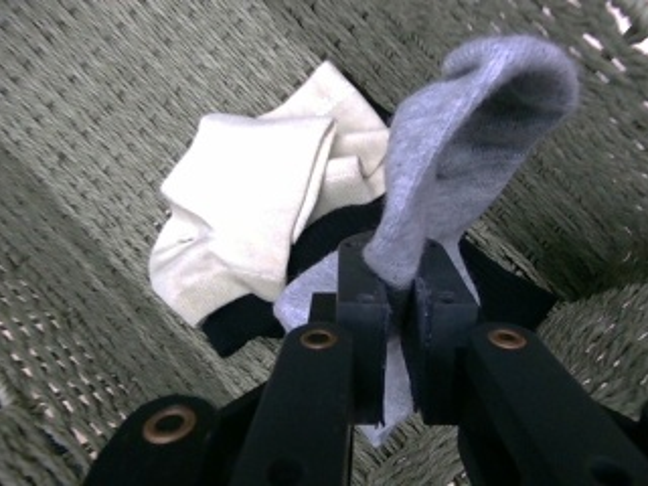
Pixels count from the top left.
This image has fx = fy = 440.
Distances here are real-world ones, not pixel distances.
est. distance point (592, 75) to point (574, 175):
7 centimeters
closer to viewer point (574, 175) vs point (21, 244):
point (574, 175)
point (592, 75) range from camera:
14 centimeters
camera proximity point (262, 290) vs point (94, 294):
point (262, 290)
point (146, 444) range from camera:
5 centimeters
point (314, 160) camera distance:
20 centimeters
